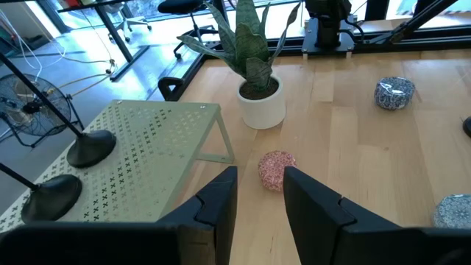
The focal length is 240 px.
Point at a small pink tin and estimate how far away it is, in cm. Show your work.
Location: (276, 168)
Edge pixels: (264, 187), (284, 151)
Apparent size = sqrt((284 - 264)**2 + (187 - 151)**2) = 41 px
Physical size ~ 6.6 cm
Distance from the camera = focal length * physical size / apparent size = 240 * 6.6 / 41 = 38.6 cm
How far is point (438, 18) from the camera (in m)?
0.626
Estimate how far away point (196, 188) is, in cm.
43.2
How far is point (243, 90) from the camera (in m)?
0.480
